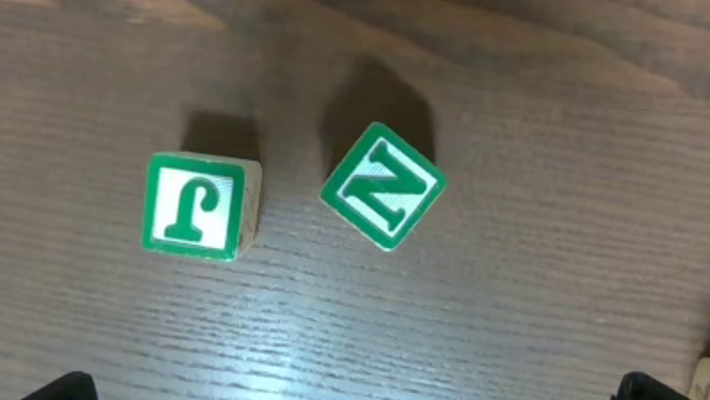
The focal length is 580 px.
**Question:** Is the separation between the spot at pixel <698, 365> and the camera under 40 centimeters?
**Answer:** Yes.

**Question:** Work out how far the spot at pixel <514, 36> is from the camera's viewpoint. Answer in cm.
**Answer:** 20.1

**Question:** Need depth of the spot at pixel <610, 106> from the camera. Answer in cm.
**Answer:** 20.3

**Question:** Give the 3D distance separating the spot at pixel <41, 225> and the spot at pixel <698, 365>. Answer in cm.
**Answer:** 24.4

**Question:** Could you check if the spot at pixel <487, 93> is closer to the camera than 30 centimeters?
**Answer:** Yes.

